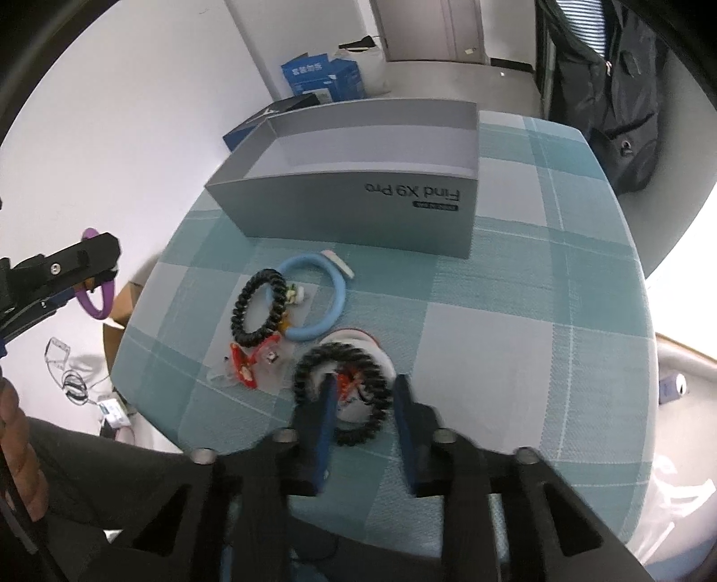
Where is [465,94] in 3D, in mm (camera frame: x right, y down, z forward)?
(539, -1171, 1084)

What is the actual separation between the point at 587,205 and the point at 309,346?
230 mm

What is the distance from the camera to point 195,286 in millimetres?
204

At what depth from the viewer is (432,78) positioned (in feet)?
4.141

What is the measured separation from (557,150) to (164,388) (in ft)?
1.323

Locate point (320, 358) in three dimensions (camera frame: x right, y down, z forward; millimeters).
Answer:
(-22, 23, 131)

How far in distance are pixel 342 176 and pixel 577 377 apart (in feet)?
0.530

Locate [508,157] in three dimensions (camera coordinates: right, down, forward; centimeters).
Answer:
(12.4, -13.3, 19.0)

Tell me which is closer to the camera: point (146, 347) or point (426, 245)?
point (426, 245)

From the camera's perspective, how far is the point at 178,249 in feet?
0.774

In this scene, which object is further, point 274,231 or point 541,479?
point 274,231

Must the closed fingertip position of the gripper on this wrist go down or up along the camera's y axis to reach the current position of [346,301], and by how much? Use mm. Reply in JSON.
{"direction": "up", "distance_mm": 42}

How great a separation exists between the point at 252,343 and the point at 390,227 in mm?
106

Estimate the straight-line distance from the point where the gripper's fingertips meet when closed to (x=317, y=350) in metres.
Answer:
0.031

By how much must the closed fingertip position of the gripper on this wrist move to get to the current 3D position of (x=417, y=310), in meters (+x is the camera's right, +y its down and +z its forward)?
(0.028, -0.037, 0.023)

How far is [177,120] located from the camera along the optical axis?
0.631 m

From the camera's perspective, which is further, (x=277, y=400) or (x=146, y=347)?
(x=146, y=347)

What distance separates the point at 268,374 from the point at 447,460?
0.395ft

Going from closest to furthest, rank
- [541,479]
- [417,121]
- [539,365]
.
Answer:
1. [541,479]
2. [539,365]
3. [417,121]

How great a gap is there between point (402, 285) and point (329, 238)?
0.063 meters

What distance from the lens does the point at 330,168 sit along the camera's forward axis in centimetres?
22.6

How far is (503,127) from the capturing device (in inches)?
8.33

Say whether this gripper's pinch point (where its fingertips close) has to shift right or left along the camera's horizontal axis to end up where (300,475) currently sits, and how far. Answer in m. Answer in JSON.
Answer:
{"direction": "left", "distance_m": 0.018}

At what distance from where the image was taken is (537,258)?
0.146 metres

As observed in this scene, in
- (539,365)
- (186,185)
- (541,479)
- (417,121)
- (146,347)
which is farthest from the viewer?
(186,185)

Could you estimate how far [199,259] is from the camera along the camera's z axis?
218 millimetres

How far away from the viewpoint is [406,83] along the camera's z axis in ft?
4.125
